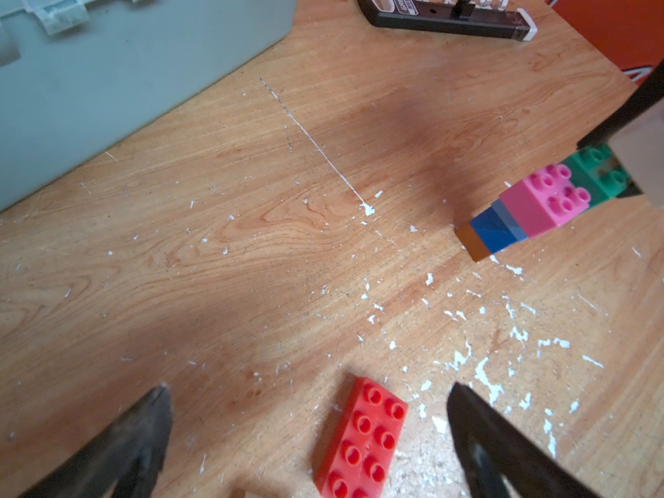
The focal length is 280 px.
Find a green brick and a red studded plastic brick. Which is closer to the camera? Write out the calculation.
Green brick: at (599, 173), depth ≈ 18.8 cm
Red studded plastic brick: at (352, 472), depth ≈ 16.1 cm
Comparison: 16.1 < 18.8
Closer: red studded plastic brick
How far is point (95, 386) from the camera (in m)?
0.17
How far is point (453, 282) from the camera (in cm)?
24.2
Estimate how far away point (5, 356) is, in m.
0.17
